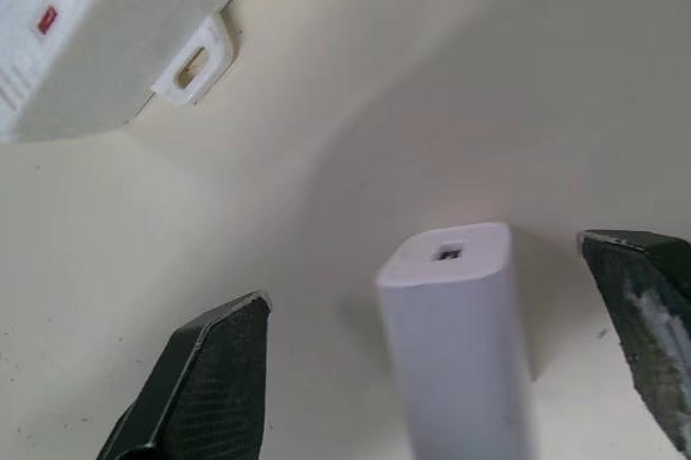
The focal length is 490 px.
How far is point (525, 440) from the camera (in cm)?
9.0
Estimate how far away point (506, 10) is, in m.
0.10
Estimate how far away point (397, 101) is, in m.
0.11
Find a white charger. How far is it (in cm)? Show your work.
Location: (448, 284)
Edge pixels: (396, 377), (526, 360)
Size in the image = √((526 - 396)² + (377 - 360)²) = 131 px
Actual size ≈ 2.3 cm
Depth = focal length × actual size / size in the image = 490 × 2.3 / 131 = 8.6 cm
